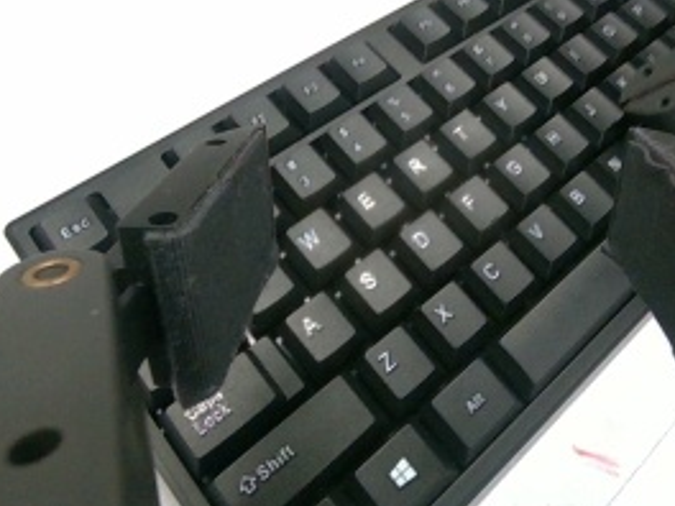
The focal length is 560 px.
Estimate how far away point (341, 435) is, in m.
0.13
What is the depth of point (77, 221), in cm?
14.2
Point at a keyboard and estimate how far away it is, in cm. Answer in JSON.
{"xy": [448, 305], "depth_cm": 14.5}
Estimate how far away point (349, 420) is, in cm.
13.0
